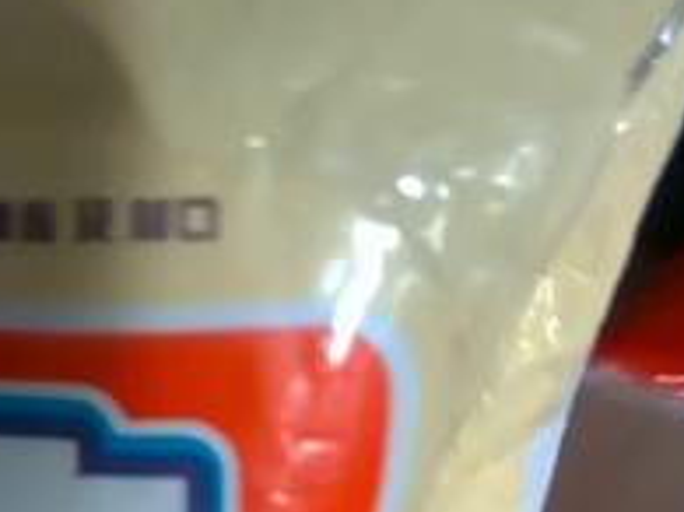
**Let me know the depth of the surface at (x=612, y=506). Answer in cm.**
28.2 centimetres.

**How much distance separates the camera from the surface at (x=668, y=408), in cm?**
28.1 centimetres.

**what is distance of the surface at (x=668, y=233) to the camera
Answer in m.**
0.269 metres.

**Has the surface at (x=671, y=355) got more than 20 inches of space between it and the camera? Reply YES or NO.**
NO.

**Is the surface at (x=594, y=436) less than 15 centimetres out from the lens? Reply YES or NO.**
NO.

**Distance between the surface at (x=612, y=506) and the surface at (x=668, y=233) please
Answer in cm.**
6.4 centimetres.

